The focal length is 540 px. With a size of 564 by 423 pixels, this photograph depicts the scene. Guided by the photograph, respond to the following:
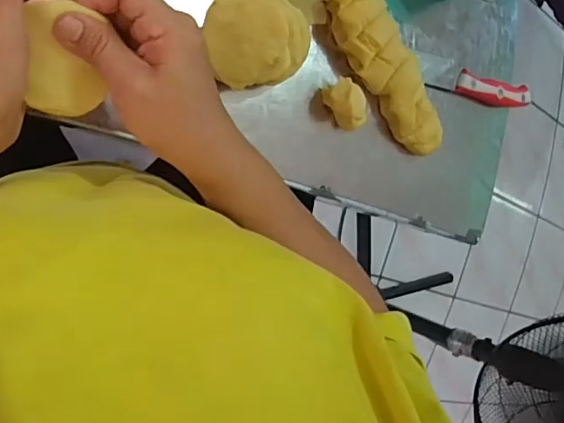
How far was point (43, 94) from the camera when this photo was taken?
271mm

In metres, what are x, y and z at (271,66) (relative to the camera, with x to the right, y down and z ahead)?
(-0.004, -0.101, 0.373)

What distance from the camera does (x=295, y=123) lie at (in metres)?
0.45

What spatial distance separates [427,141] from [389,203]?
0.07 metres

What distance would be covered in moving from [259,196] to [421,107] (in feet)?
0.74

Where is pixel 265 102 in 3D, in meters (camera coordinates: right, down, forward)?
(-0.011, -0.086, 0.429)

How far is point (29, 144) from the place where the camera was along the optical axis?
804 mm

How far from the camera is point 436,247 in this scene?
1.38m

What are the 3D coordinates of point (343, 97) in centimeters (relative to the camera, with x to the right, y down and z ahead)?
(5.2, -8.8, 42.1)

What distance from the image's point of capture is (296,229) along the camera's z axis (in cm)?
32.7

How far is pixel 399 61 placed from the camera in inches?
17.50

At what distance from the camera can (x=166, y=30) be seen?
25.0 centimetres

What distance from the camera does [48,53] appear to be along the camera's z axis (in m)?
0.26

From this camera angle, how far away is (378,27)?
0.42m
